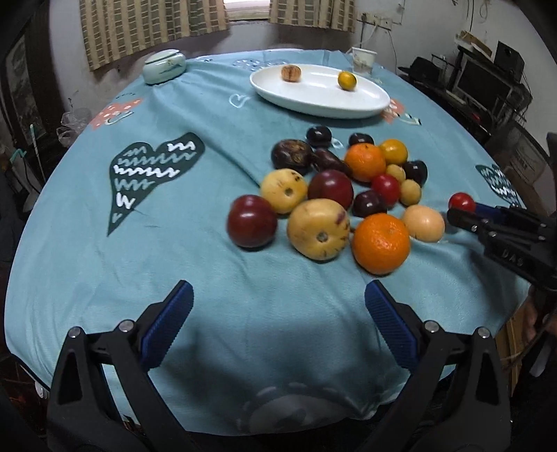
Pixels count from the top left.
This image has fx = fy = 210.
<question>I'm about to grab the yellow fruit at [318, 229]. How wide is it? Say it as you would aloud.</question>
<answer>forty-four millimetres</answer>
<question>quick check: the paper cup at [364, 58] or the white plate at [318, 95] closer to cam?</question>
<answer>the white plate</answer>
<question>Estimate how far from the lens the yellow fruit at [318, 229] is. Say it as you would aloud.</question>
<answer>one hundred forty-one millimetres</answer>
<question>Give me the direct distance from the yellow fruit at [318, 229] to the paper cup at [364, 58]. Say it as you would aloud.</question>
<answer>five hundred fifty-four millimetres</answer>
